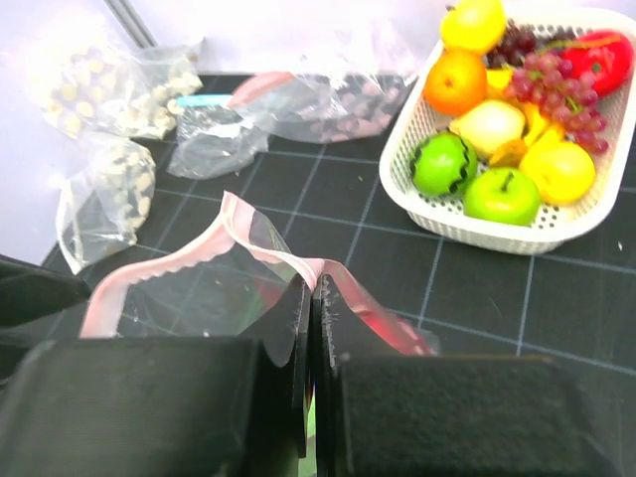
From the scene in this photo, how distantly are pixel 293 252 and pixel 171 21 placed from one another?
0.571 m

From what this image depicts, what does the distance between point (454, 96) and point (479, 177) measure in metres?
0.111

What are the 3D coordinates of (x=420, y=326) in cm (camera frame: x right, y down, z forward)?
(11.5, 10.1, 44.3)

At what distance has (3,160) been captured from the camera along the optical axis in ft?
2.113

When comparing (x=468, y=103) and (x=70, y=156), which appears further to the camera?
(x=70, y=156)

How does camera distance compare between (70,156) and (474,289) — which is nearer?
(474,289)

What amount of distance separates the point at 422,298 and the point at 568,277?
0.159 metres

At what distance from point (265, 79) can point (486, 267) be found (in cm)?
36.9

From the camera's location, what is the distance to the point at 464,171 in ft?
1.477

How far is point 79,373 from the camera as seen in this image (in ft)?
0.106

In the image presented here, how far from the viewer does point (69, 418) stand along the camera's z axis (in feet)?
0.099

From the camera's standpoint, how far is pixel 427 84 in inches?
19.35

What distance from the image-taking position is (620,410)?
35.4 centimetres

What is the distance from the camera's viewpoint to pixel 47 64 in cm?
66.4

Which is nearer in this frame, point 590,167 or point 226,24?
point 590,167

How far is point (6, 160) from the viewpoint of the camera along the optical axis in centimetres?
64.9

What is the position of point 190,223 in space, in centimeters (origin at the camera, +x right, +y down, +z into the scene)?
(-20.7, -2.4, 62.3)

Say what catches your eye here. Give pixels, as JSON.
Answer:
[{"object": "pinkish zipper", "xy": [159, 268]}]
